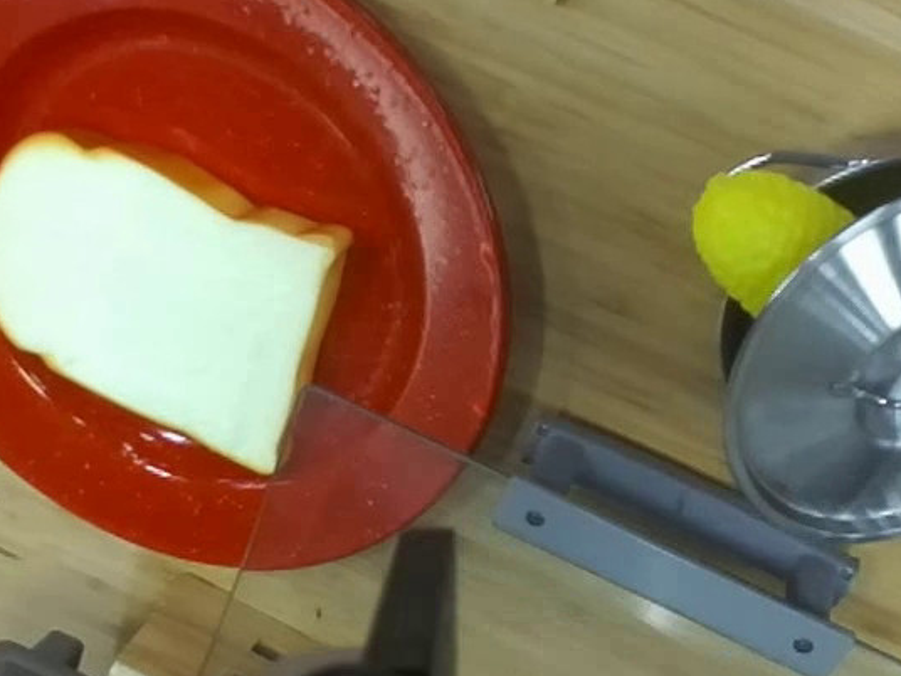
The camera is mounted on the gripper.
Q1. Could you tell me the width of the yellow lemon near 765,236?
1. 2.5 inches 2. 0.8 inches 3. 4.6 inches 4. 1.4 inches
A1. 4

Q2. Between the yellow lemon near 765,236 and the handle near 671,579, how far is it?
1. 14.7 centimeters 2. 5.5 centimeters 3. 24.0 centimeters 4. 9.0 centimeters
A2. 1

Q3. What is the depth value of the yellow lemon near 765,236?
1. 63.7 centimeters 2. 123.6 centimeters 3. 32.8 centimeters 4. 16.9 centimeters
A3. 3

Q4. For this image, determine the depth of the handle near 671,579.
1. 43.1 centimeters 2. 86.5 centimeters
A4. 1

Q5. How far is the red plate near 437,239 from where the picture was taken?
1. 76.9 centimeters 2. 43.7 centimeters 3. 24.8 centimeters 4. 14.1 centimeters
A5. 2

